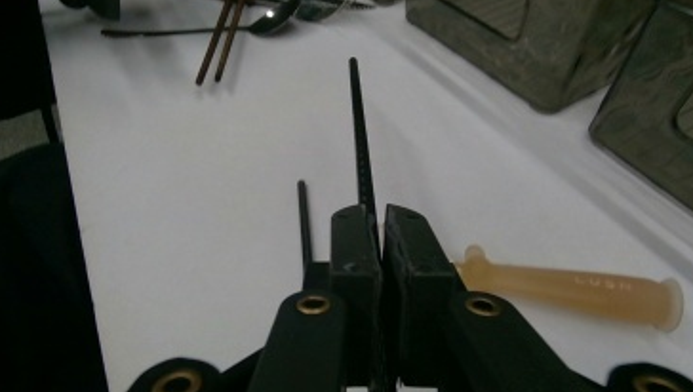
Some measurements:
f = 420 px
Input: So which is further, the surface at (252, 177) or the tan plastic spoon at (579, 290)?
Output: The surface at (252, 177)
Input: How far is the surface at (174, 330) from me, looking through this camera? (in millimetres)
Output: 182 millimetres
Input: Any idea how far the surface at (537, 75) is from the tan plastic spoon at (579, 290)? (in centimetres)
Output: 13.1 centimetres
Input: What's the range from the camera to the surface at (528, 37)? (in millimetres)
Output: 235 millimetres
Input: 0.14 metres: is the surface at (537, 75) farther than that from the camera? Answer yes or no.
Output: Yes
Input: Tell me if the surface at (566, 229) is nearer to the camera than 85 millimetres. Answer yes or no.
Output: No
